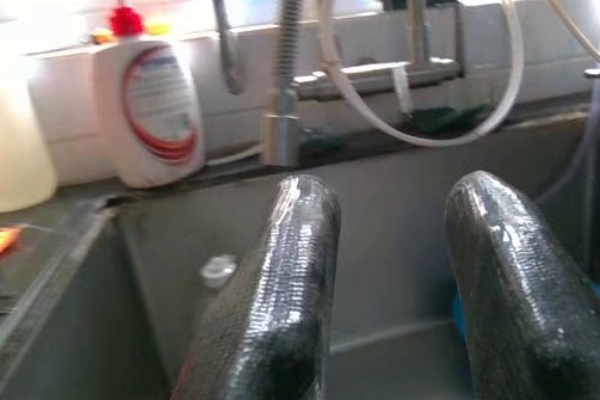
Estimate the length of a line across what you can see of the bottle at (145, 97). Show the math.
True span ≈ 15.7 cm
Endpoints: (130, 7), (160, 184)
Span in the image = √((160 − 130)² + (184 − 7)²) = 180 px
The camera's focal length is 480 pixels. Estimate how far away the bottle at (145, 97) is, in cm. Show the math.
Depth = focal length × true span / span in the image = 480 × 15.7 / 180 = 41.9 cm
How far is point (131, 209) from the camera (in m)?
0.428
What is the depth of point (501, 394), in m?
0.068
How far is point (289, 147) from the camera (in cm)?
30.4
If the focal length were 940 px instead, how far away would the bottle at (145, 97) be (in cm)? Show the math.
Depth = focal length × true span / span in the image = 940 × 15.7 / 180 = 82.0 cm
